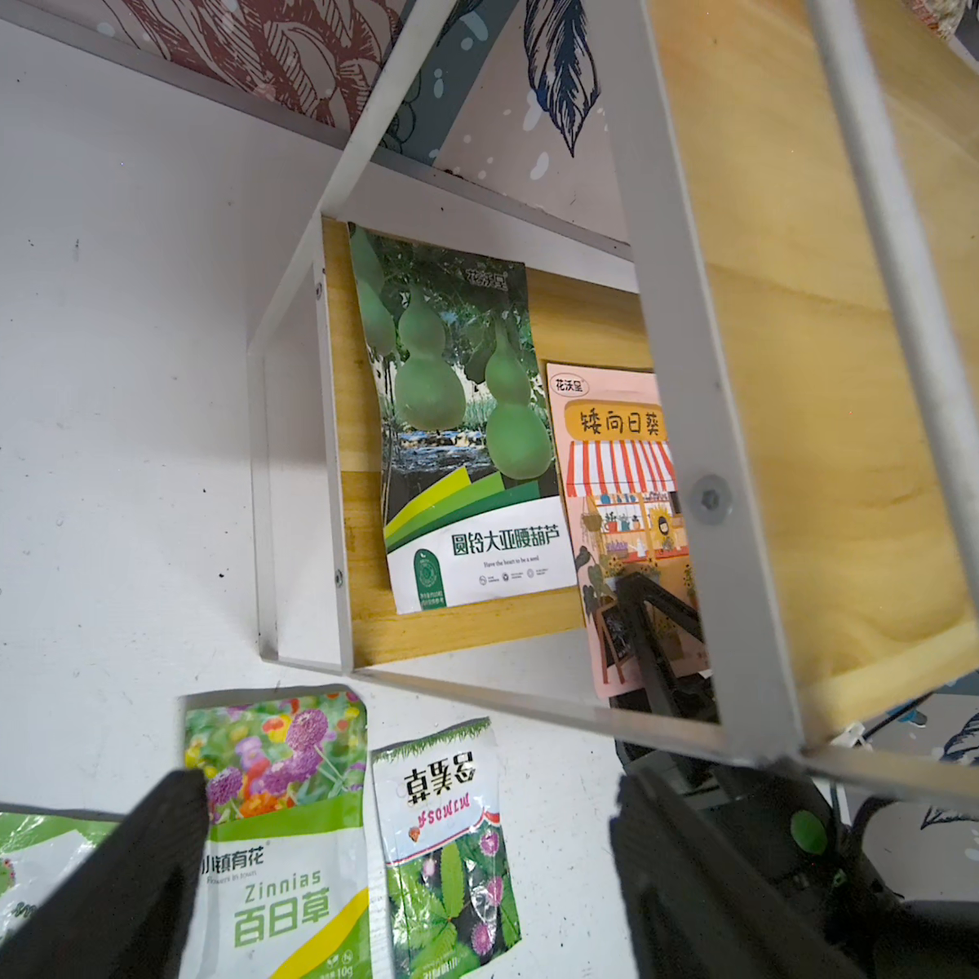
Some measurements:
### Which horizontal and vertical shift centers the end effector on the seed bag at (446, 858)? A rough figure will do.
Right: 25 millimetres, down: 314 millimetres.

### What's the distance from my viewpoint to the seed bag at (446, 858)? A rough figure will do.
390 millimetres.

